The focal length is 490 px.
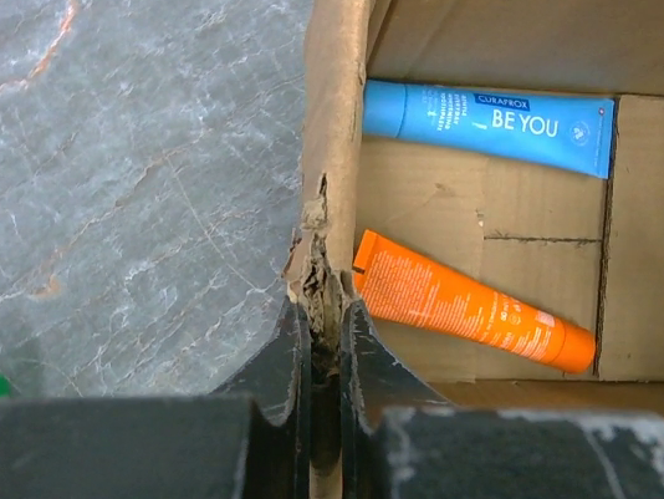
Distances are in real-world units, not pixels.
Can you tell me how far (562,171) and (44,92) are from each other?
35.6cm

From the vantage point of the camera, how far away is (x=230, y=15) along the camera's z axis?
36.5cm

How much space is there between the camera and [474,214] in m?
0.292

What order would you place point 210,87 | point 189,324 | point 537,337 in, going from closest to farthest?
point 537,337 → point 189,324 → point 210,87

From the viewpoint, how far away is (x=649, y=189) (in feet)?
0.955

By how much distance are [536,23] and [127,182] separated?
0.266m

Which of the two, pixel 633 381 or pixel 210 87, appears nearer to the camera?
pixel 633 381

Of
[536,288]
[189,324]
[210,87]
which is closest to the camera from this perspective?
[536,288]

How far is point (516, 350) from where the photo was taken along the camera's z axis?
273mm

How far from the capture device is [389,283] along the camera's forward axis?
0.860 ft

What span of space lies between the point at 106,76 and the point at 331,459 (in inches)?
13.34

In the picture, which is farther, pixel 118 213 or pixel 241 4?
pixel 241 4

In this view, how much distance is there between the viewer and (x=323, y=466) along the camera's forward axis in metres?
0.107

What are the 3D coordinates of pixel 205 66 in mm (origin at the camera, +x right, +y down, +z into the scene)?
(-92, -133, 354)

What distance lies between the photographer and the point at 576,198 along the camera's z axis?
0.970ft

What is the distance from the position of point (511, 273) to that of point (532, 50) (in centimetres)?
13.0

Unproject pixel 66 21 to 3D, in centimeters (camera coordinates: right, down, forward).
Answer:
(-19.7, -16.9, 36.0)

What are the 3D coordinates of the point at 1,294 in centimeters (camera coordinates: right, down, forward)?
(-21.3, 2.9, 31.4)

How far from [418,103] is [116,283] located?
21.9 cm

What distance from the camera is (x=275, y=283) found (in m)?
0.320

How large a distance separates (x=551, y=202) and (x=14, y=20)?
0.400 metres

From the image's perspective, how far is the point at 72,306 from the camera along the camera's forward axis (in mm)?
313

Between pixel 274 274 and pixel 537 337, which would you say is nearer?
pixel 537 337
